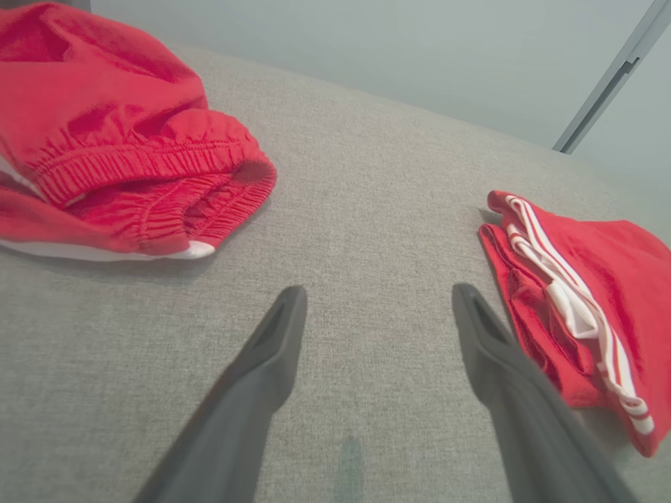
- depth gap point (424, 175) vs point (147, 130): 100 mm.
- point (46, 172) depth (from camera): 158 mm.
- sensor-to-point (48, 413) distance: 135 mm.
- less depth (point (482, 14) vs point (215, 273)): Point (215, 273).
- point (335, 301) z distance from camera: 192 mm.
